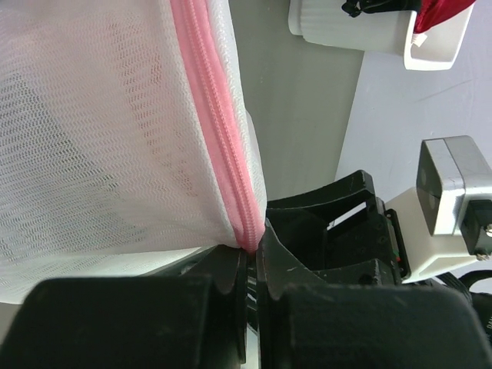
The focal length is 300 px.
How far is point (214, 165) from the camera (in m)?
0.091
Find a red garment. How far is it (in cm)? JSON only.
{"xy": [436, 11], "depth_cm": 35.2}
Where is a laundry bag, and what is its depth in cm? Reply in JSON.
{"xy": [131, 165], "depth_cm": 10.6}
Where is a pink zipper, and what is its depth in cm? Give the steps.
Pixel: (207, 78)
Edges: (201, 128), (234, 119)
Apparent span = √((234 - 201)² + (128 - 119)²) = 34 px
True span ≈ 1.0 cm
Distance from the camera = focal length × true span / apparent span = 300 × 1.0 / 34 = 8.8 cm
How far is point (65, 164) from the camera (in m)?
0.108
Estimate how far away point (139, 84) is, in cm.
9.7
